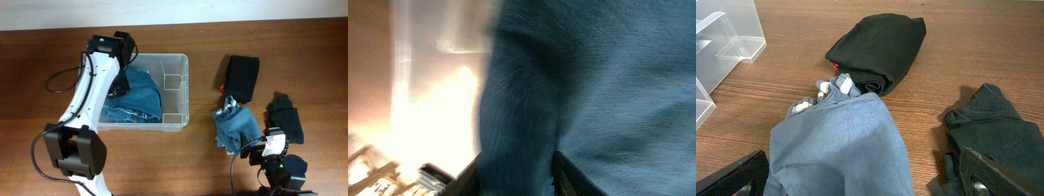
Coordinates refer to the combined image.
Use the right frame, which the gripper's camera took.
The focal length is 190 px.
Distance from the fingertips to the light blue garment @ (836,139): 9.5 centimetres.
